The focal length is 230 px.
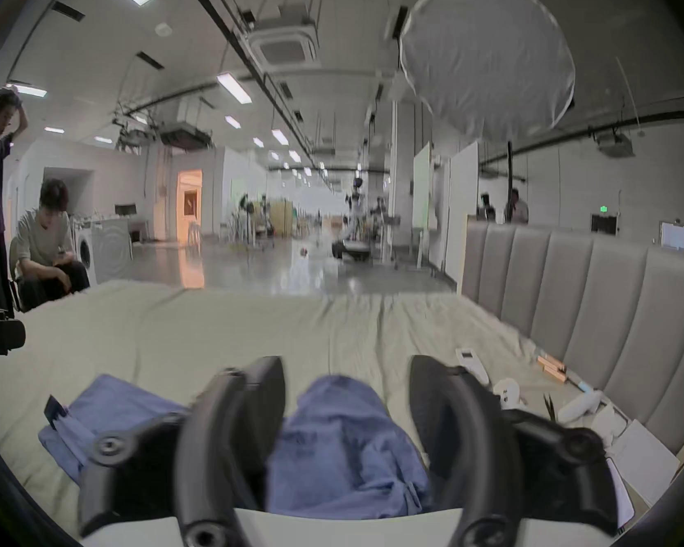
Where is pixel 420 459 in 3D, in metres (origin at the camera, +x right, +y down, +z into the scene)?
(0.114, 0.281, 0.264)

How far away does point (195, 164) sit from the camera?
19.060 ft

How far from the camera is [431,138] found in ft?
17.51

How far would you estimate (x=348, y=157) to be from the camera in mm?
6782

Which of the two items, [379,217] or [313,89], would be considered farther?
[313,89]

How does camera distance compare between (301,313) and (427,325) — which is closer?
(427,325)

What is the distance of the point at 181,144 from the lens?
517.3cm

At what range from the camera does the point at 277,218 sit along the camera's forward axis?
652.5cm

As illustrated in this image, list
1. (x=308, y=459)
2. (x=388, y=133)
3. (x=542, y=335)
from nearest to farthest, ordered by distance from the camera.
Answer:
(x=308, y=459) → (x=542, y=335) → (x=388, y=133)

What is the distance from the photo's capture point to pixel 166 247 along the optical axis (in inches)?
197.00

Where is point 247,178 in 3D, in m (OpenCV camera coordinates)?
(-3.116, -3.069, 6.764)

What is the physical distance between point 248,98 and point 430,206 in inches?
171.31

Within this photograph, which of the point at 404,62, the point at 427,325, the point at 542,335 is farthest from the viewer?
the point at 404,62

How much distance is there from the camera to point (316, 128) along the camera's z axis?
6620mm

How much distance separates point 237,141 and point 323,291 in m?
6.56

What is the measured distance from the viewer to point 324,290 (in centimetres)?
264.1

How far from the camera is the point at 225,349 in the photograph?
1.738 feet

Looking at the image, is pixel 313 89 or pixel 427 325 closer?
pixel 427 325

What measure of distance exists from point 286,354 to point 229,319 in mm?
279

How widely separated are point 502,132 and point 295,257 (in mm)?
4056

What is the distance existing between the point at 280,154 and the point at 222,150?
1.90 metres

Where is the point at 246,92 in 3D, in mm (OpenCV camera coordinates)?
(-2009, -3672, 3542)

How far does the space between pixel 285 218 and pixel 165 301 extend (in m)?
6.08
